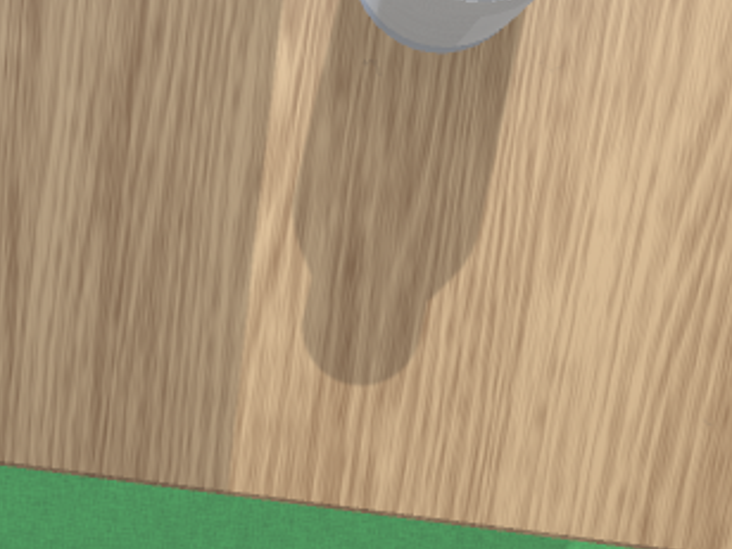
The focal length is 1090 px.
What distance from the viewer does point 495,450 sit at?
1.032 feet

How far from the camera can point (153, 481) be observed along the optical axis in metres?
0.313

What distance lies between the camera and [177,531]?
3.476ft

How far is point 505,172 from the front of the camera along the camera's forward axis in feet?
1.009

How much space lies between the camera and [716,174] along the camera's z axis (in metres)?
0.309

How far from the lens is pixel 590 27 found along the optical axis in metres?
0.304

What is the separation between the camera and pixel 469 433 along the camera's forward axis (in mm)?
314

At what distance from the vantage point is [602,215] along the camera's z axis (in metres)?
0.309
